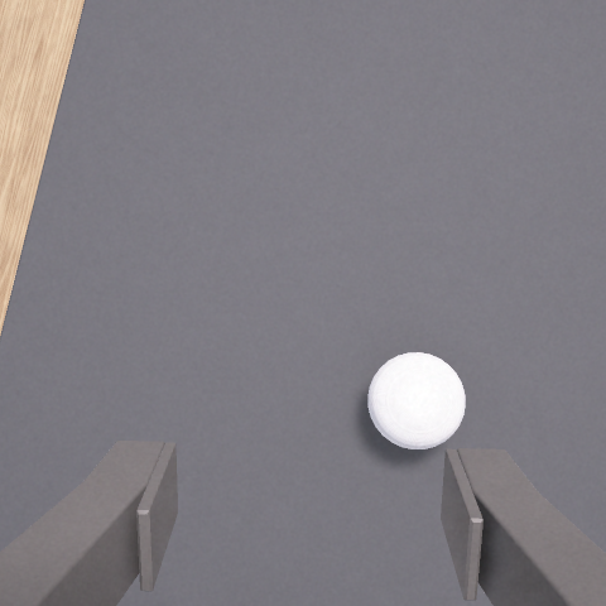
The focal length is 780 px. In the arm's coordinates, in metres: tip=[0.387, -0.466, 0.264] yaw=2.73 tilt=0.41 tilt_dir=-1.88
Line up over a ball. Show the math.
Ball: pixel (417, 400)
Spot straight below the gripper: (334, 429)
Gap right in the picture ≈ 0.047 m
Gap up in the picture ≈ 0.018 m
Picture right, in the arm's axes = (cos(yaw), sin(yaw)) = (cos(2.73), sin(2.73)) = (-0.916, 0.400)
Picture up, in the arm's axes = (-sin(yaw), cos(yaw)) = (-0.400, -0.916)
Move = gap right * picture right + gap up * picture up = 0.047 * (-0.916, 0.400) + 0.018 * (-0.400, -0.916) = (-0.050, 0.002) m
Goal = tip + move = (0.387, -0.466) + (-0.050, 0.002) = (0.337, -0.464) m
Distance to move = sqrt((-0.050)^2 + 0.002^2) = 0.050 m
Lined up to begin with (within 0.02 m)? 0.050 >= 0.02, so no
